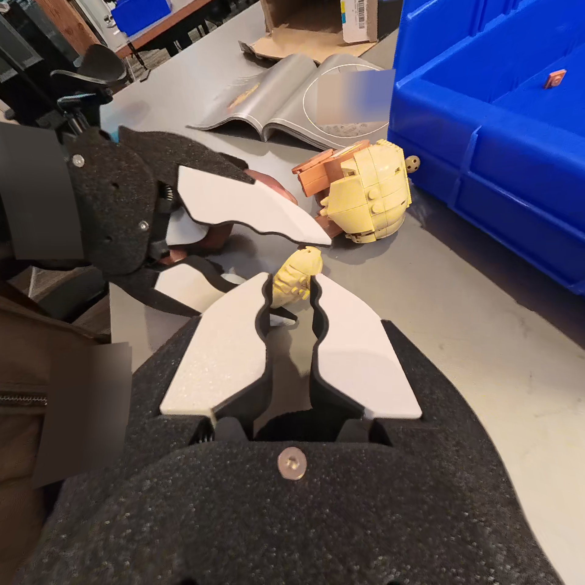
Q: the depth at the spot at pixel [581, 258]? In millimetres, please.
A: 107 mm or so.
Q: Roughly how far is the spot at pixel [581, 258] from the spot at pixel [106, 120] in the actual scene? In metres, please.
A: 0.757 m or so.
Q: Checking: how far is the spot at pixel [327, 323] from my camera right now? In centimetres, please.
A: Looks like 9.3 cm.
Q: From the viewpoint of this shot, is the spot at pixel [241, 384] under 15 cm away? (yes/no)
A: yes
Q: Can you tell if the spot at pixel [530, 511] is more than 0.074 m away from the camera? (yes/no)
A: yes
